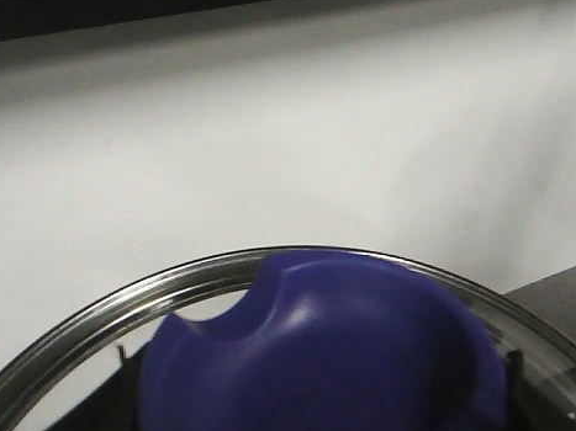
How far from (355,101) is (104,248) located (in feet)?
0.609

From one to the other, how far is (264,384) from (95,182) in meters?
0.276

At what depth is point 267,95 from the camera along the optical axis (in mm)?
375

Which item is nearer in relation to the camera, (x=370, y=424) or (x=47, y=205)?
(x=370, y=424)

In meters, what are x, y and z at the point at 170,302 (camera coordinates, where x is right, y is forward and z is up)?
(-0.033, 0.175, -0.025)

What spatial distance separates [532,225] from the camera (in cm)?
53.8

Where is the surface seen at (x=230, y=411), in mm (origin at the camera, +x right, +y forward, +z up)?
(-10, 102, -33)

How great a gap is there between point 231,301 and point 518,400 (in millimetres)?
102

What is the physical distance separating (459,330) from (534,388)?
0.016 meters

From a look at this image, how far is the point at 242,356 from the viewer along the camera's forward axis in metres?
0.109

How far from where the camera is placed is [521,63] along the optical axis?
44.7 cm

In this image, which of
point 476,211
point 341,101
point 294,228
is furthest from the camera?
point 476,211

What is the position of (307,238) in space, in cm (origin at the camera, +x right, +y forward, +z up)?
(1.4, 44.1, -1.7)

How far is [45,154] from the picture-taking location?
1.112 ft

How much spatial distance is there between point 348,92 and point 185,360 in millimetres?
318

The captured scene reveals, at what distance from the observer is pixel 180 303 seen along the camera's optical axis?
0.175m

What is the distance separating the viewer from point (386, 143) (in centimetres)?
43.0

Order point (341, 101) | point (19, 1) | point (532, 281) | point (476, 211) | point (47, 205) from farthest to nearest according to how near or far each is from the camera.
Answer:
point (532, 281) → point (476, 211) → point (341, 101) → point (47, 205) → point (19, 1)

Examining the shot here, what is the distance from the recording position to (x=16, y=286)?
36.9cm

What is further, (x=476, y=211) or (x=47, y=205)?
(x=476, y=211)

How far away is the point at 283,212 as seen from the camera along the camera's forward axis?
1.381 ft

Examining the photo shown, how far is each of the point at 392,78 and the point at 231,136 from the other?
11.8 centimetres
